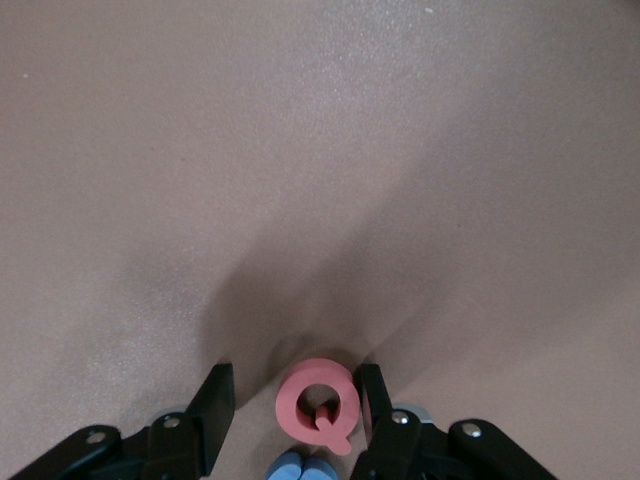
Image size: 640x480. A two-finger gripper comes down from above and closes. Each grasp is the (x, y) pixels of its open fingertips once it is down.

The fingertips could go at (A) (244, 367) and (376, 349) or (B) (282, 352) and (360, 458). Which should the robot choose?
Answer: B

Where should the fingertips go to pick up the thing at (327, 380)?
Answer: [[250, 405], [381, 404]]

